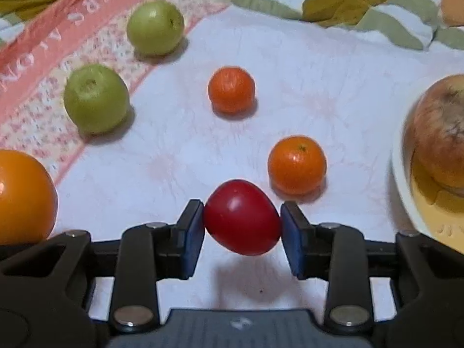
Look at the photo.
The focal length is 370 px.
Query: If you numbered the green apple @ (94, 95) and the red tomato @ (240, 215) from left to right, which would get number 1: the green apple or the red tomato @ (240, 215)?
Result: The green apple
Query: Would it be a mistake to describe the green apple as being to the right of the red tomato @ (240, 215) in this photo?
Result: Yes
